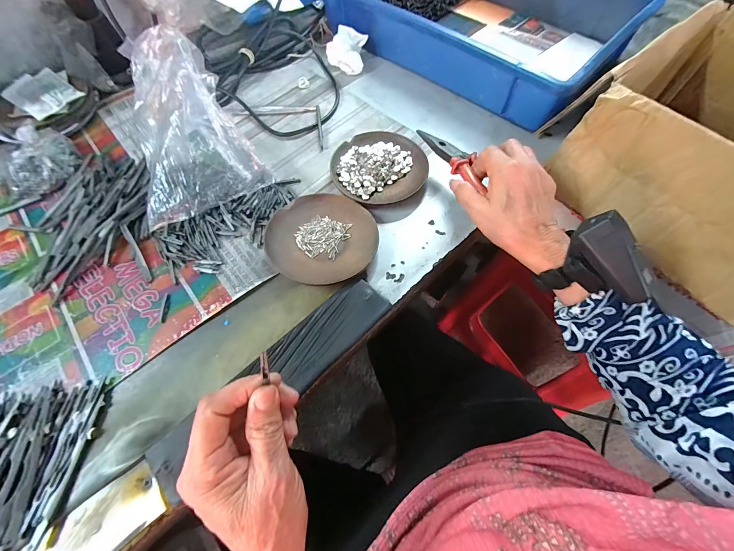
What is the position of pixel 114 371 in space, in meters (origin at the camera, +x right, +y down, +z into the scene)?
(-0.227, 0.087, 0.283)

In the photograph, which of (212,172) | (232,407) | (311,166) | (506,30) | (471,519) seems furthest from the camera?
(506,30)

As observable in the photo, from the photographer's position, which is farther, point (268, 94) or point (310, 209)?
point (268, 94)

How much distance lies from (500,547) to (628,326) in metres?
0.200

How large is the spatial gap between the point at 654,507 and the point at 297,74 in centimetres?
62.3

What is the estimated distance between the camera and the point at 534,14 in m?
0.536

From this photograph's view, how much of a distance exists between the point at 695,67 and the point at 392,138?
40.0 centimetres

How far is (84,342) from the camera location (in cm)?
29.9

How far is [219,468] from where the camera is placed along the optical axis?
0.178 m

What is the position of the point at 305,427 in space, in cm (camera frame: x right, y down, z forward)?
(-16.2, 40.2, 83.3)

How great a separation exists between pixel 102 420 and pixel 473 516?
0.318 meters

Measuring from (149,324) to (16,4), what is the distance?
0.491m

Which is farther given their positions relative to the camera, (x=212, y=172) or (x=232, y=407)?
(x=212, y=172)

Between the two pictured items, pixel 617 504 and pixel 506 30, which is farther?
pixel 506 30

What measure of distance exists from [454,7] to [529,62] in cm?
19.6

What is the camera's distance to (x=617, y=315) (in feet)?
0.868

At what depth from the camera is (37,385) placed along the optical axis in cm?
27.8

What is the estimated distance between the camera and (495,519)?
0.248m

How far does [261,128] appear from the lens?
43.6 cm

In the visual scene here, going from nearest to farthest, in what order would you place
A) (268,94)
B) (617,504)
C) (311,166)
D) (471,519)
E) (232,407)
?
(232,407) < (617,504) < (471,519) < (311,166) < (268,94)

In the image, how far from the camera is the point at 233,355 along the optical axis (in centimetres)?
29.0

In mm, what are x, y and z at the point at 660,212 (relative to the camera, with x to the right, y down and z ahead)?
(279, -60, 299)

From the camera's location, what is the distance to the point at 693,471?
0.245 m
